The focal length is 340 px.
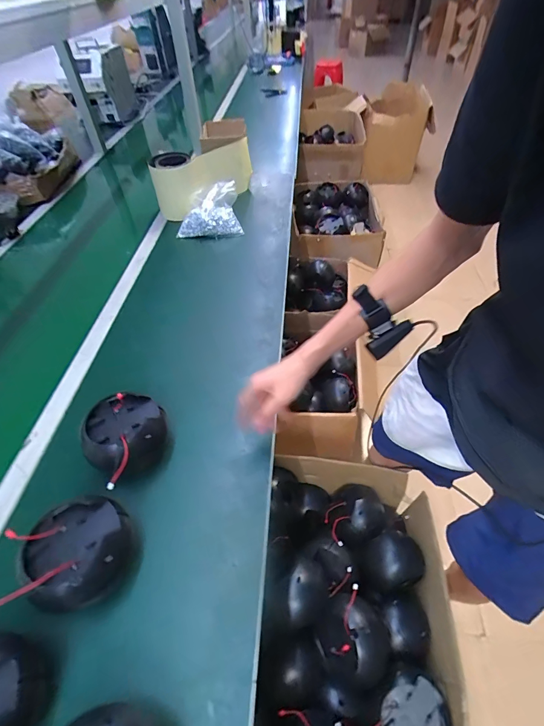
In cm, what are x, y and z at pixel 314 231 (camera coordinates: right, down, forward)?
(18.1, -56.0, 146.5)

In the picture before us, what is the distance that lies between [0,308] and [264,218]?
848 mm

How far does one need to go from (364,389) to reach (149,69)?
2447 mm

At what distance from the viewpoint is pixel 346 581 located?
2.211 feet

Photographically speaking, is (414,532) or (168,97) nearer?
(414,532)

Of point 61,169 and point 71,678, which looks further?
point 61,169

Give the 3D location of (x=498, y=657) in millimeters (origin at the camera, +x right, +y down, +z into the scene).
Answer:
(630, 818, 956)

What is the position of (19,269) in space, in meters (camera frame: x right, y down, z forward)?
(-0.783, -0.289, 1.066)

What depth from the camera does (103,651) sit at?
41.2 centimetres

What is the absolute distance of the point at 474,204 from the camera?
31.3 centimetres

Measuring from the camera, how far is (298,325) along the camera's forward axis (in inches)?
50.49

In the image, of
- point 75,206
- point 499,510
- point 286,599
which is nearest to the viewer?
point 499,510

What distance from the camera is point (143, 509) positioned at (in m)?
0.52

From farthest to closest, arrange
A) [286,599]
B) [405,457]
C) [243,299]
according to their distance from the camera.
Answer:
[243,299]
[405,457]
[286,599]

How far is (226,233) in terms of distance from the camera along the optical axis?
1019 mm

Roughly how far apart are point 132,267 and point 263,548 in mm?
785

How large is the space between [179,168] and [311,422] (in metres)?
0.85

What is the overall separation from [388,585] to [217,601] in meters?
0.41

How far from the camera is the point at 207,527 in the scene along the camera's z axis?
0.52 meters

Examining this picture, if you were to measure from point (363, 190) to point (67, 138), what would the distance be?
1.28 m

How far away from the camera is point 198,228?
100.8cm

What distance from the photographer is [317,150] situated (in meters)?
1.66

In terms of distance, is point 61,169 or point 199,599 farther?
point 61,169
